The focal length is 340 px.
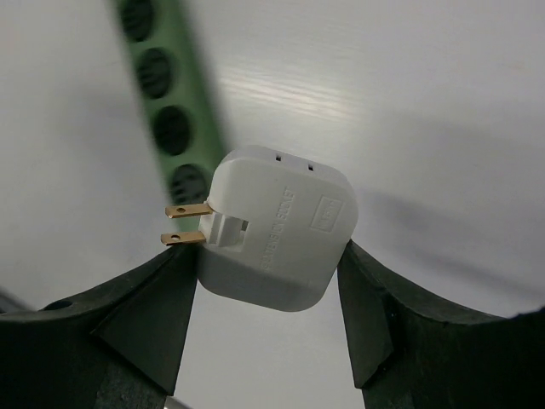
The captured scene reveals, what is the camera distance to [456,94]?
8.08 inches

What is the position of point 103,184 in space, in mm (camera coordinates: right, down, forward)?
(-166, -17, 315)

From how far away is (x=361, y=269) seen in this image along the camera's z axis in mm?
103

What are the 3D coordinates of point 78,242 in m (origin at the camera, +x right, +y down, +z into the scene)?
(-0.202, 0.040, 0.335)

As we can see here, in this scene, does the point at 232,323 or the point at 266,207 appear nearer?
the point at 266,207

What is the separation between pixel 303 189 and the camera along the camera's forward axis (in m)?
0.12

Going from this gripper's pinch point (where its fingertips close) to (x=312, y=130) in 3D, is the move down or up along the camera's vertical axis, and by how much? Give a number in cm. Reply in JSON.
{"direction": "up", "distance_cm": 7.0}

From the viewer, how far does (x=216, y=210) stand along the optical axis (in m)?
0.12

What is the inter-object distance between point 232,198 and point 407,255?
152 mm

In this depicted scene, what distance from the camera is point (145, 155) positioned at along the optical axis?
29.4 centimetres

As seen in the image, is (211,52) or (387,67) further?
(211,52)

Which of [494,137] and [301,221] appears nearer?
[301,221]

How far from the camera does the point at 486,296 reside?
211 millimetres

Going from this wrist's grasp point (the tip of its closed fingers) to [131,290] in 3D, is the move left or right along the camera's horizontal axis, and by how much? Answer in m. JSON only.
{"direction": "left", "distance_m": 0.033}

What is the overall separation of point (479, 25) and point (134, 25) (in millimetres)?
234

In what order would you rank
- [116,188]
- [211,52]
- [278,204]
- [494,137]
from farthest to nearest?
[116,188] > [211,52] > [494,137] > [278,204]

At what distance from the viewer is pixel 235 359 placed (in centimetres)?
28.4

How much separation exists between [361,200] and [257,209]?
0.13 meters

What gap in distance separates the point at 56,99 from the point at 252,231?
31.0 centimetres

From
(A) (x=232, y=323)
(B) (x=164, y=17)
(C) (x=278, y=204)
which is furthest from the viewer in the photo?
(A) (x=232, y=323)

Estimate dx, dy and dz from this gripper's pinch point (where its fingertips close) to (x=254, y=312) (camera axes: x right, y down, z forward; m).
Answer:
(-0.015, 0.071, 0.123)

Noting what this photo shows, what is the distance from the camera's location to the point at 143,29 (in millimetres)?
244

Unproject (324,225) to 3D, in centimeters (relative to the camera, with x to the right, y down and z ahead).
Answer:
(1.7, 0.8, 12.5)

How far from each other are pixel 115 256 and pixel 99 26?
0.21m

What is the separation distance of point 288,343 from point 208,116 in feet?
0.61

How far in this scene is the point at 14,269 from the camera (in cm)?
37.7

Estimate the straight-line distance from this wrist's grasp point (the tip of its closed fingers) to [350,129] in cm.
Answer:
11.9
